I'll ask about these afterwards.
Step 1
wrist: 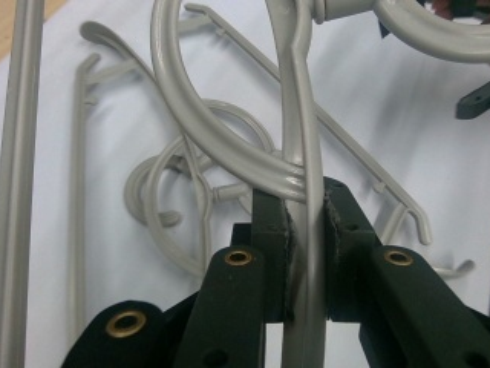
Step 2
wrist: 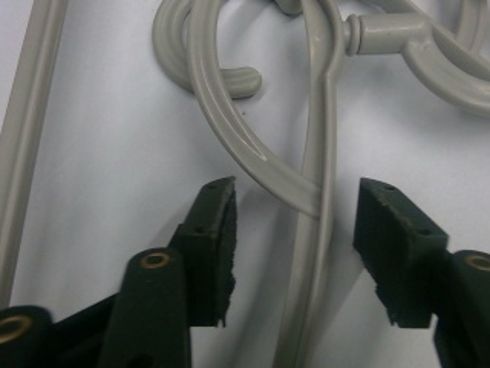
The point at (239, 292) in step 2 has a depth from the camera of 10.9 centimeters.
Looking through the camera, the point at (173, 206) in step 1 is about 29.0 centimeters away.
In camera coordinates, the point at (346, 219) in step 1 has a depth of 8.1 centimeters.
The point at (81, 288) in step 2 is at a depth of 11.3 centimeters.
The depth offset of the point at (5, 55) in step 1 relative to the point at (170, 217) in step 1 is 10.4 centimeters.
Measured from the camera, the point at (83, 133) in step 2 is 13.2 centimeters away.
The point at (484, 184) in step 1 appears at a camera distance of 30.3 centimeters.
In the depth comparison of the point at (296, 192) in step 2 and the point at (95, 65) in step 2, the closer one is the point at (296, 192) in step 2.
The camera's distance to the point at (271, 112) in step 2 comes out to 13.0 centimeters.
